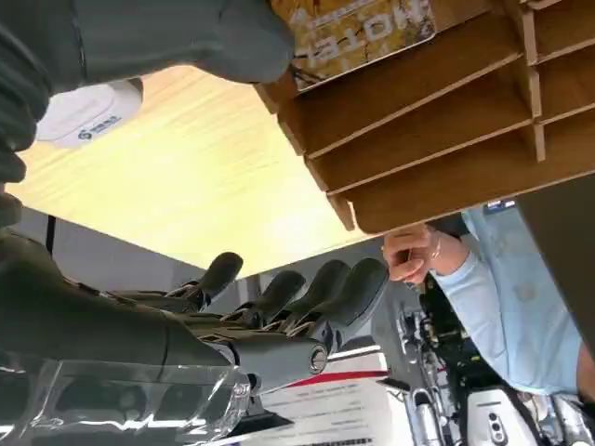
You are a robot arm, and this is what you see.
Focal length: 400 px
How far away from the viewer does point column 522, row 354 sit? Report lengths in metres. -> Roughly 0.784 metres.
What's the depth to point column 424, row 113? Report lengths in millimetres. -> 198 millimetres or so.
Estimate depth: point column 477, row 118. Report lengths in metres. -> Roughly 0.186 metres from the viewpoint.
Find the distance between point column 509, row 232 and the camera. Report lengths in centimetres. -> Roughly 82.8 centimetres.
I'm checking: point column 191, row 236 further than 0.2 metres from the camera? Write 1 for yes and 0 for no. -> 1
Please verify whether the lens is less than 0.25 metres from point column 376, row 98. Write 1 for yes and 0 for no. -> 1
